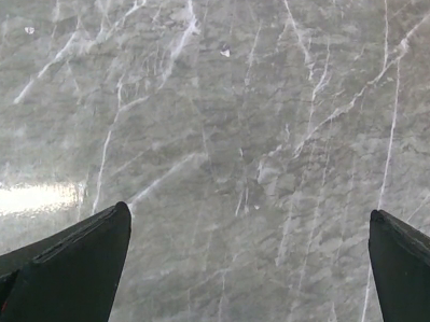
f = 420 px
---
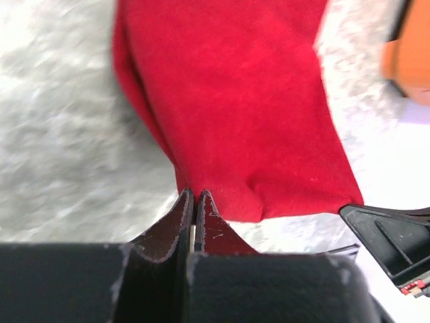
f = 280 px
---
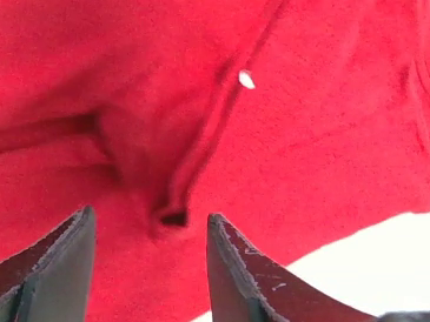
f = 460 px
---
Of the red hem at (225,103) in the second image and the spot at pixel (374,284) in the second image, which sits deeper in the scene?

the spot at pixel (374,284) in the second image

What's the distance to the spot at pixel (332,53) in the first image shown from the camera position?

0.468 m

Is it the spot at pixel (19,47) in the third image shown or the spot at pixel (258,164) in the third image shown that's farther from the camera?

the spot at pixel (258,164) in the third image shown

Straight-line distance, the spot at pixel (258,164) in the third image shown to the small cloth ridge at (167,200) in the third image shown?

0.051 m

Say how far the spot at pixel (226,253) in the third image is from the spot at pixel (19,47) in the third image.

0.112 m

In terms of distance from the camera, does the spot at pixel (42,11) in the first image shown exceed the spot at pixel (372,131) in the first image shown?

nope

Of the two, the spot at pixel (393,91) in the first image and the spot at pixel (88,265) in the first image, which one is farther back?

the spot at pixel (393,91) in the first image

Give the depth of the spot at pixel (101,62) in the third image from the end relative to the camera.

0.398 m

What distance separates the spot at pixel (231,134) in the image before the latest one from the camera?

0.279 m

